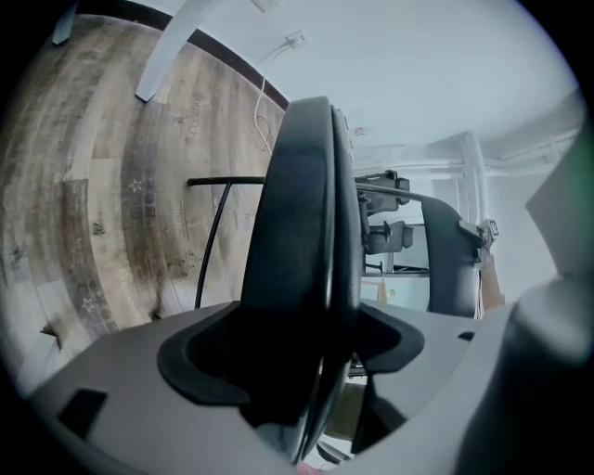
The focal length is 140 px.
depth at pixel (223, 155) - 51 centimetres
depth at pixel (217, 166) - 49 centimetres
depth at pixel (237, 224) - 58 centimetres
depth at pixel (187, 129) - 36 centimetres
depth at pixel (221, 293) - 49 centimetres
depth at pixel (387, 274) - 232 centimetres
